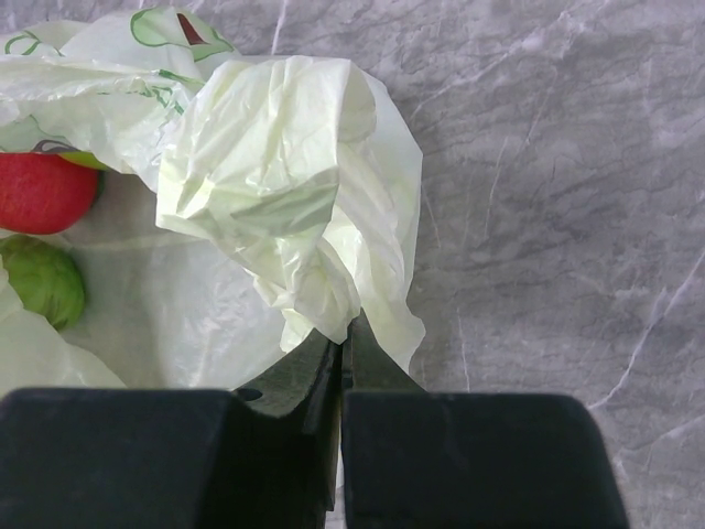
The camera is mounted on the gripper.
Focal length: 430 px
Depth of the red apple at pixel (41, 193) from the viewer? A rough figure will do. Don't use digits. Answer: Two hundred sixty millimetres
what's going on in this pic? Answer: A dark two-fingered gripper is holding the edge of a pale, translucent plastic bag with red and green produce in it, on a grey veined surface.
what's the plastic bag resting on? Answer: a grey marbled surface
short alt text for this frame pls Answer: Gripper pinching a produce bag
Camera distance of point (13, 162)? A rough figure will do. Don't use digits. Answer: Two hundred fifty-one millimetres
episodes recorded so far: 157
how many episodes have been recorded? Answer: 157 episodes have been recorded so far.
